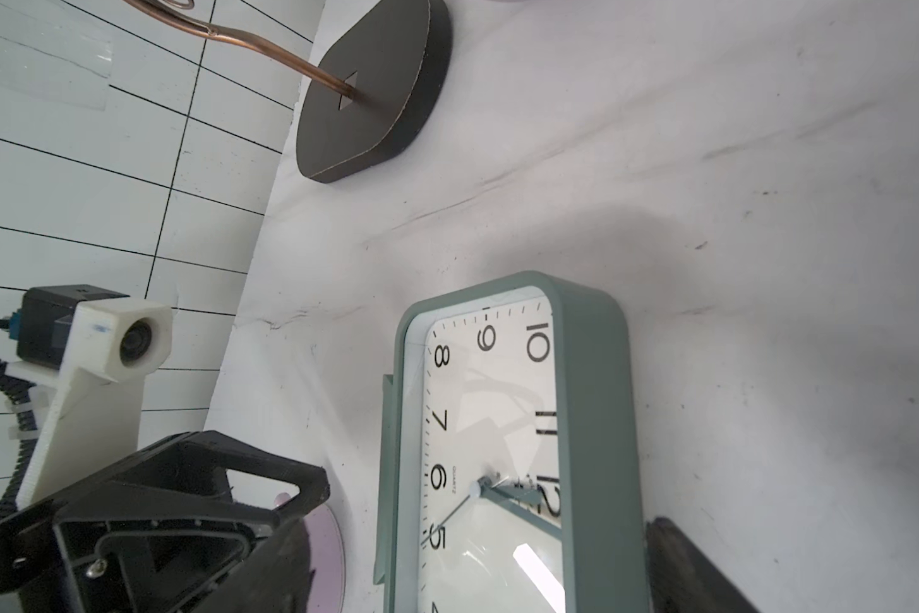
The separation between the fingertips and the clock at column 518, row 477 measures 61 millimetres.
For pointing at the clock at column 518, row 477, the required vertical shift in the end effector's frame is down.
